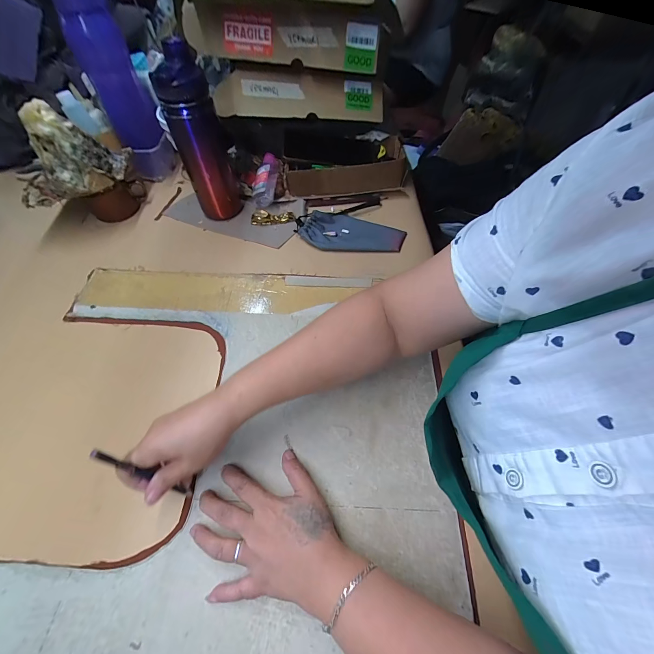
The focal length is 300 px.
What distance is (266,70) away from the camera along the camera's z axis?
19.57 inches

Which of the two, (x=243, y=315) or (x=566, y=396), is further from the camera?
(x=243, y=315)

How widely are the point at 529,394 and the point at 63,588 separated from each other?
42.6 cm

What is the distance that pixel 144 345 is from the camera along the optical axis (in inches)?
16.69

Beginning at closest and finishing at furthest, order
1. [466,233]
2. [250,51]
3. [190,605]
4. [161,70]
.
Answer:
1. [466,233]
2. [190,605]
3. [161,70]
4. [250,51]

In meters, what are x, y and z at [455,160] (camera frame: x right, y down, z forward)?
(0.318, -0.411, 0.743)

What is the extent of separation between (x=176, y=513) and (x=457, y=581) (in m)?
0.281

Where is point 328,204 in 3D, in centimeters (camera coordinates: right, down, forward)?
(0.4, -23.4, 57.6)

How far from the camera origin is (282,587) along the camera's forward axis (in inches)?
10.33

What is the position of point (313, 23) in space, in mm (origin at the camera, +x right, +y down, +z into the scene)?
(-20, -464, 461)

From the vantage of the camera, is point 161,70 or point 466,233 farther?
point 161,70

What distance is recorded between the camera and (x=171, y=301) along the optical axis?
1.491 feet

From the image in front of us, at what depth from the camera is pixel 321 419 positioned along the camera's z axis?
0.361 metres

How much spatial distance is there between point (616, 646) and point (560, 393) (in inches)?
4.52

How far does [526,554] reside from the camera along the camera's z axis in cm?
18.3

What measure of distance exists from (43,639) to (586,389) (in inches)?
18.14

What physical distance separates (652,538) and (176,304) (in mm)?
512

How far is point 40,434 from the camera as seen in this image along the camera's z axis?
14.90 inches

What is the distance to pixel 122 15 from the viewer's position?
27.02 inches

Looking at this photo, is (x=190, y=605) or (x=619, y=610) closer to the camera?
(x=619, y=610)

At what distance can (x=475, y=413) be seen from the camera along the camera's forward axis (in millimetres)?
229

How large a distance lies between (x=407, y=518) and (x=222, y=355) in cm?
29.2

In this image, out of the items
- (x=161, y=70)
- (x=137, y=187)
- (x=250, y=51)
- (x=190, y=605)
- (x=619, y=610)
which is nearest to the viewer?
(x=619, y=610)
